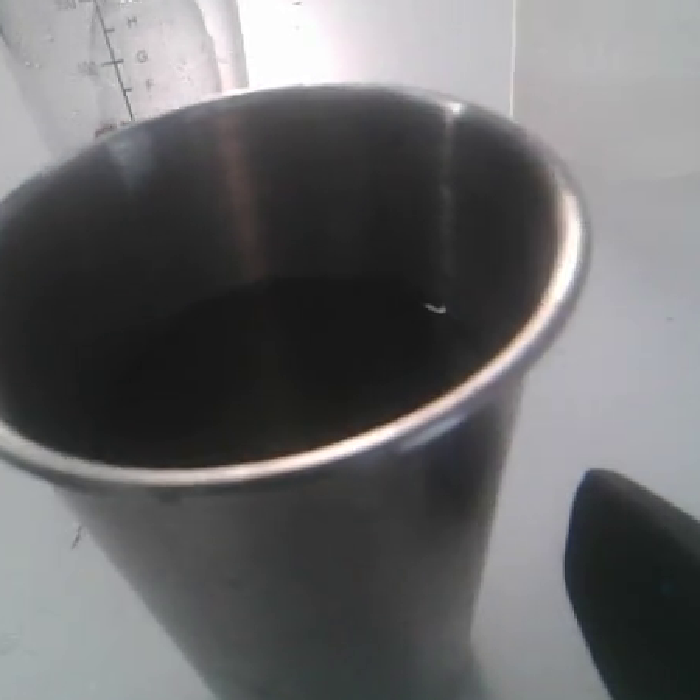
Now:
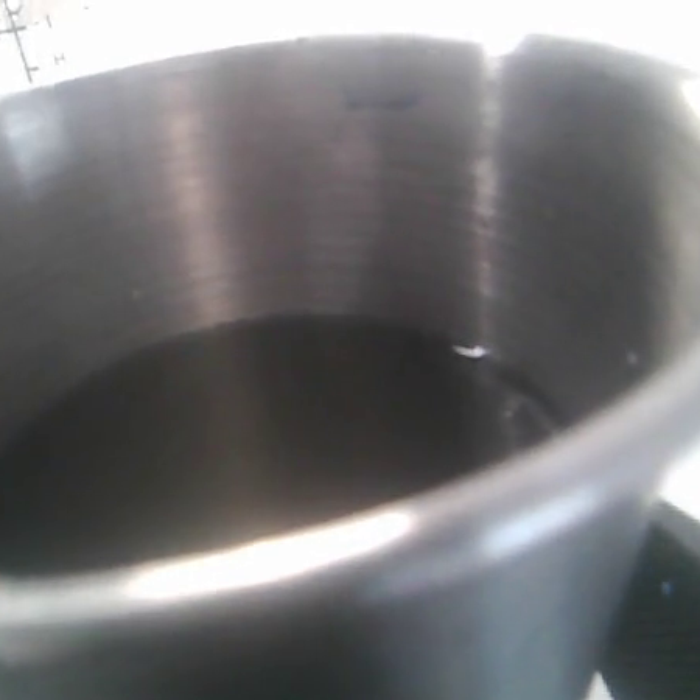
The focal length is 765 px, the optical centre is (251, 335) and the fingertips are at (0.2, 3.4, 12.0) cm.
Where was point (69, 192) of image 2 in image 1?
[157, 193]
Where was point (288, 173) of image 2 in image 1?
[312, 182]
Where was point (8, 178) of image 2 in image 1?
[117, 186]
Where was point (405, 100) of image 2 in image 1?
[385, 135]
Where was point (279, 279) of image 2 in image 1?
[304, 254]
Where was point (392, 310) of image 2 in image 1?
[379, 271]
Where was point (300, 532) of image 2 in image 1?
[316, 448]
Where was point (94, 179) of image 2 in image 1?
[170, 186]
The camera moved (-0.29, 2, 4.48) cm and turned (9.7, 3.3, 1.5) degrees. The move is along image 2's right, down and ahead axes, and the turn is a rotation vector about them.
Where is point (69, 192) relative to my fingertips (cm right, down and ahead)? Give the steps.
Match in image 1: (157, 193)
Lens distortion: small
Without the rotation = (157, 193) rotated by (-9.7, -3.3, -1.5) degrees = (112, 327)
Parallax in y = 327 - 192 = 135 px
Pixels from centre = 327 - 335 = -8 px
Depth = (focal length · move down - pixels from centre · move ahead) / parallax = (765 · 2 - (-8) · 4.48) / 135 = (1530 - (-35.84)) / 135 = 1565.84 / 135 = 11.6 cm
Right of the camera = (x - centre x) · depth / focal length = (69 - 251) · 11.6 / 765 = -2.8 cm
Down from the camera = (y - centre y) · depth / focal length = (192 - 335) · 11.6 / 765 = -2.2 cm
Offset = (right, down, depth) - fingertips = (-2.8, -2.2, 11.6) - (0.2, 3.4, 12.0) = (-3.0, -5.6, -0.4) cm
Is that point where the fingertips would close? no
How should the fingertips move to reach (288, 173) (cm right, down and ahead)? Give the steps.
Match in image 1: (312, 182)
Lens distortion: small
Without the rotation = (312, 182) rotated by (-9.7, -3.3, -1.5) degrees = (265, 313)
Parallax in y = 313 - 173 = 140 px
Pixels from centre = 313 - 335 = -22 px
Depth = (focal length · move down - pixels from centre · move ahead) / parallax = (765 · 2 - (-22) · 4.48) / 140 = (1530 - (-98.56)) / 140 = 1628.56 / 140 = 11.6 cm
Right of the camera = (x - centre x) · depth / focal length = (288 - 251) · 11.6 / 765 = 0.6 cm
Down from the camera = (y - centre y) · depth / focal length = (173 - 335) · 11.6 / 765 = -2.5 cm
Offset = (right, down, depth) - fingertips = (0.6, -2.5, 11.6) - (0.2, 3.4, 12.0) = (0.4, -5.9, -0.4) cm
Is that point where the fingertips would close? no
